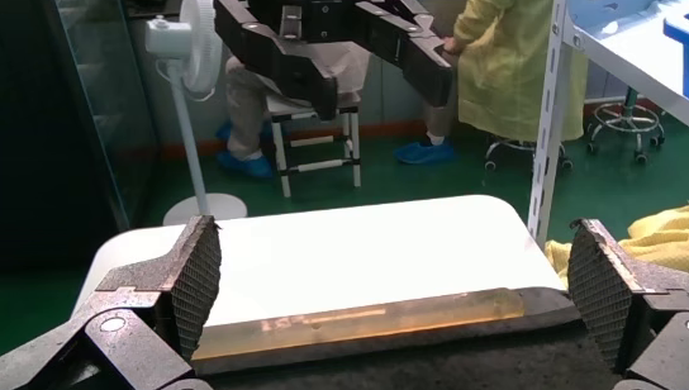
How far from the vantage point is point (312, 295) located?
64.5cm

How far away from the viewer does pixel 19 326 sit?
1861 mm

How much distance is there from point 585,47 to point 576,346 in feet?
0.99

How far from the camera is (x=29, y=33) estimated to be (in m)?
1.61

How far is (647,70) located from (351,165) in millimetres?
1943

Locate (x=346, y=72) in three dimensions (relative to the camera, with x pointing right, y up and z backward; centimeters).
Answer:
(0.9, 45.7, -207.8)

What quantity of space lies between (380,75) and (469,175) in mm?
662

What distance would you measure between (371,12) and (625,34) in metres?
0.38

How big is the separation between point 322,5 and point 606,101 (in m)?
2.88

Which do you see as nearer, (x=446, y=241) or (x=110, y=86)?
(x=446, y=241)

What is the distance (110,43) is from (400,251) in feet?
5.77

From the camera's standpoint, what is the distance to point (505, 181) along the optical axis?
7.859 ft

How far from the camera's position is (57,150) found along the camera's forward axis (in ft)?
5.89

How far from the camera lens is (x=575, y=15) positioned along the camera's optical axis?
0.59m

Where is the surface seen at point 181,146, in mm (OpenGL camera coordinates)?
(-777, 233, -2681)

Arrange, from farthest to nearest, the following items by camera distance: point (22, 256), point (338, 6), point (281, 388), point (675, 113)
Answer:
point (22, 256)
point (281, 388)
point (675, 113)
point (338, 6)

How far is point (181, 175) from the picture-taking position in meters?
2.55

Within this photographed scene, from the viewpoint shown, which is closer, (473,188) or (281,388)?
(281,388)

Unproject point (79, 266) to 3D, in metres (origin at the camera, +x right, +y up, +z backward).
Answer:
(-0.971, -0.263, -2.052)

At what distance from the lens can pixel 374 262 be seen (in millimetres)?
695

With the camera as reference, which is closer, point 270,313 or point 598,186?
point 270,313

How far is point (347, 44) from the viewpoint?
79.25 inches

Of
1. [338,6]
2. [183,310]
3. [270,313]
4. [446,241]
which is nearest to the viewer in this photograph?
[183,310]
